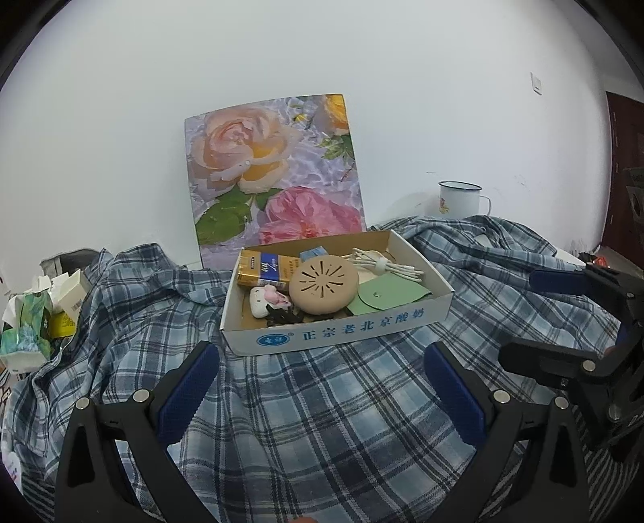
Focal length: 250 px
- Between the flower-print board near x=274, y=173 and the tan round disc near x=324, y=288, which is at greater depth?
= flower-print board
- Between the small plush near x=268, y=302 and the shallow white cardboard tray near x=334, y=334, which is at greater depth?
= small plush
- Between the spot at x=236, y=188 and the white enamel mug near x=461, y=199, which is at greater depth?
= white enamel mug near x=461, y=199
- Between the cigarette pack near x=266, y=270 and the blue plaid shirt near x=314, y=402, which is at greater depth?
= cigarette pack
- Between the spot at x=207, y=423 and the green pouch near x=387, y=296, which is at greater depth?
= green pouch near x=387, y=296
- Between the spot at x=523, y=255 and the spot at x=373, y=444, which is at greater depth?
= spot at x=523, y=255
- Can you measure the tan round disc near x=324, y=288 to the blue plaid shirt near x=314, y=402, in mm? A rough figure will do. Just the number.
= 127
